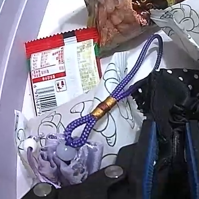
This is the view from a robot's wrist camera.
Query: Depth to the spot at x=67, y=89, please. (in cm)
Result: It's 18.0 cm away.
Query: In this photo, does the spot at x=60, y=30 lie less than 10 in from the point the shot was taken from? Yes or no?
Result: yes
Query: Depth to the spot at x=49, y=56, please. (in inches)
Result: 7.3 in.
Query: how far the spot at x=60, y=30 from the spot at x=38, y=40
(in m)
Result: It comes to 0.029 m.
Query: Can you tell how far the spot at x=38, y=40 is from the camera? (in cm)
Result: 18.7 cm from the camera.
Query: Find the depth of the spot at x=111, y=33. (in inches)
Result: The camera is 6.8 in from the spot at x=111, y=33.
